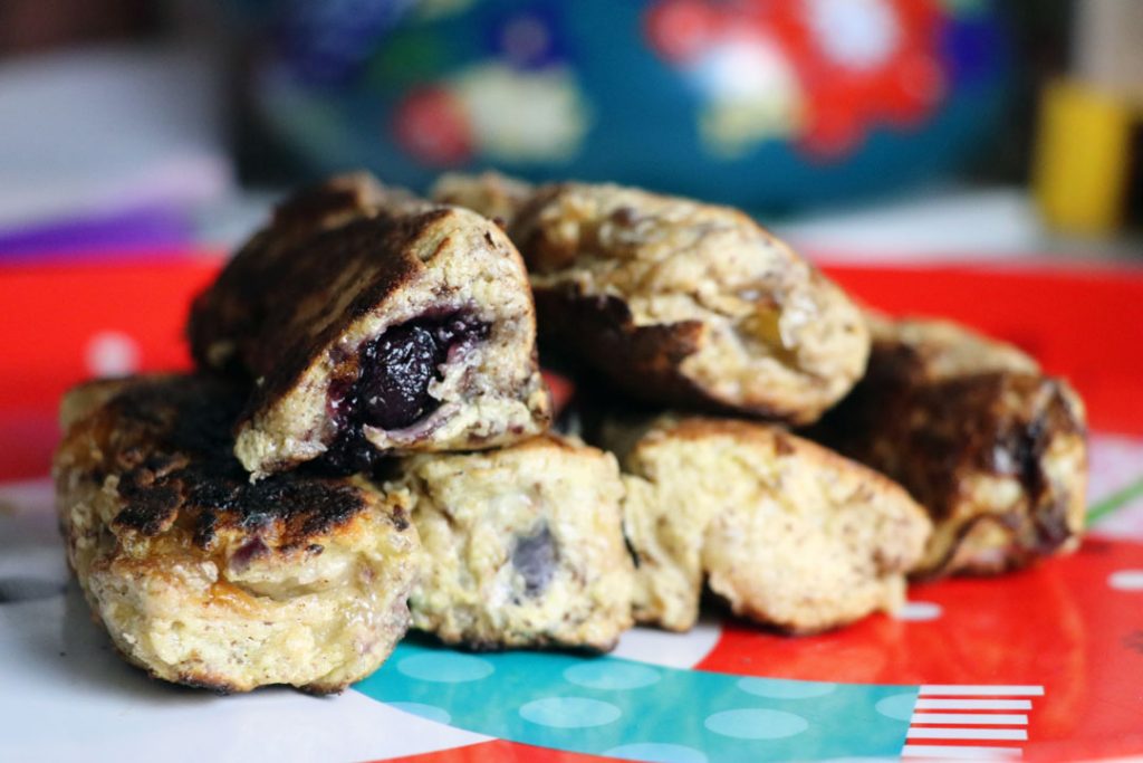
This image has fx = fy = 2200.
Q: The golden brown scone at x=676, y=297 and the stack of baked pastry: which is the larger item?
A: The stack of baked pastry
